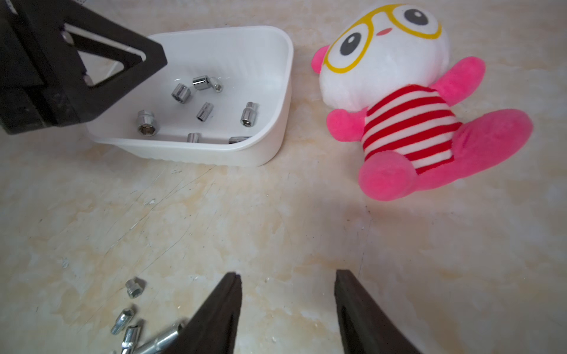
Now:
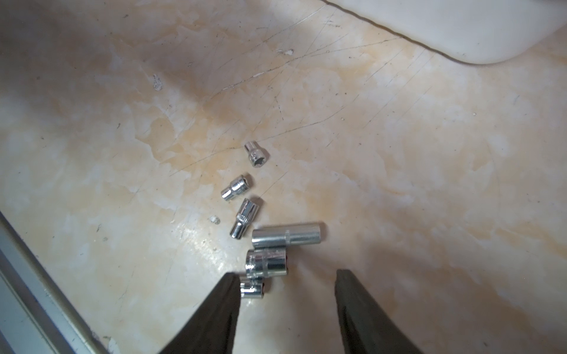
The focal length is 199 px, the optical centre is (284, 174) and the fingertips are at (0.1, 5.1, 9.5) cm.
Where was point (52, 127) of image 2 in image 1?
out of view
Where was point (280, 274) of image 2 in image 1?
out of view
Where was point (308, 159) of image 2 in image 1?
[172, 273]
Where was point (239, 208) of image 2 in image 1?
[124, 336]
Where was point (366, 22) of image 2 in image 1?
[197, 162]
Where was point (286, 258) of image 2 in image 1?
out of view
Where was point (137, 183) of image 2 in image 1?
[52, 350]
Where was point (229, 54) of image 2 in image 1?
[113, 219]
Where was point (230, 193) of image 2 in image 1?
[117, 328]
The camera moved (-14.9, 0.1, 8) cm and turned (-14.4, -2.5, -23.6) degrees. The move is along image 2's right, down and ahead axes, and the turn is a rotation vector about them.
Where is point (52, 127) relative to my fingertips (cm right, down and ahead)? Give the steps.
Same point in image 1: out of view, so can't triangulate
Estimated depth ~ 17.5 cm
Right of the camera ~ -20.5 cm
Down from the camera ~ -3.8 cm
Offset = (right, down, depth) - fingertips = (-20.5, -3.8, 17.5) - (0.1, 5.1, 9.5) = (-20.6, -8.9, 8.0) cm
Between the fingers? no
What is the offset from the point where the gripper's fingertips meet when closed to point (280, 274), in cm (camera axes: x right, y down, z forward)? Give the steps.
Same point in image 1: out of view, so can't triangulate
Estimated depth ~ 12.6 cm
Right of the camera ~ -0.2 cm
Down from the camera ~ 5.9 cm
Offset = (right, down, depth) - fingertips = (-0.2, 5.9, 12.6) - (0.1, 5.1, 9.5) = (-0.3, 0.8, 3.1) cm
Between the fingers? no
